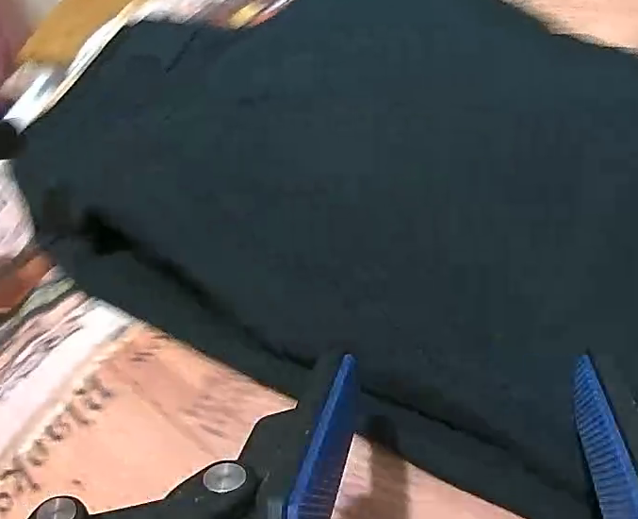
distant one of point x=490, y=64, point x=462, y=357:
point x=490, y=64
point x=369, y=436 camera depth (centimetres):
15
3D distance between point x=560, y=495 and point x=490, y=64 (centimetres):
18
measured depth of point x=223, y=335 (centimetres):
18
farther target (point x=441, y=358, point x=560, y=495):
point x=441, y=358
